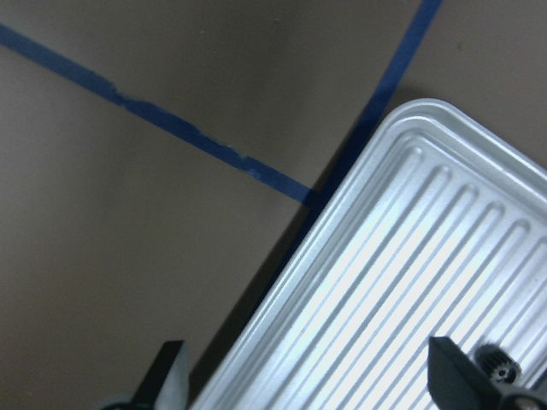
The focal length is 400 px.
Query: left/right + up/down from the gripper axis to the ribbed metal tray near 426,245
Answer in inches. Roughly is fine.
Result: Right by 3 in, up by 1 in.
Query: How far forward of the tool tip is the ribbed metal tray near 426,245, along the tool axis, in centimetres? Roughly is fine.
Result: 8 cm.
